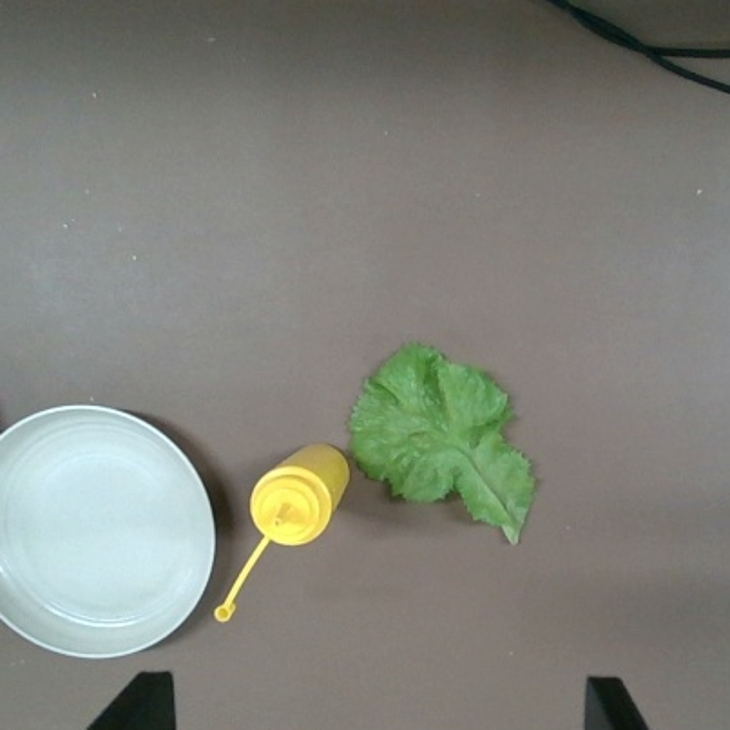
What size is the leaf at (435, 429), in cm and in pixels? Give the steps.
Physical size ≈ 14.2 cm
Edges: (359, 398), (530, 469)
Size in pixels = √((530 - 359)² + (469 - 398)²) = 185 px
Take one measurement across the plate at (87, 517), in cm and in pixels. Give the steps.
Physical size ≈ 19.7 cm
Edges: (87, 406), (87, 656)
Size in pixels = 656 - 406 = 250 px
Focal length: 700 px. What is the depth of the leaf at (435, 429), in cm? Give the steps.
Depth = focal length · physical size / size in pixels = 700 · 14.2 / 185 = 53.7 cm
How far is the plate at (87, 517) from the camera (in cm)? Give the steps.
Depth = focal length · physical size / size in pixels = 700 · 19.7 / 250 = 55.2 cm
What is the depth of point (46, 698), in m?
0.577
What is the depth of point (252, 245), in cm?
53.4
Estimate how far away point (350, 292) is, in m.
0.537
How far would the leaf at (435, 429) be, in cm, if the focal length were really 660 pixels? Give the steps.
Depth = focal length · physical size / size in pixels = 660 · 14.2 / 185 = 50.7 cm
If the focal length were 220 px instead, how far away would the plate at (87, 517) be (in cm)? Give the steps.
Depth = focal length · physical size / size in pixels = 220 · 19.7 / 250 = 17.3 cm
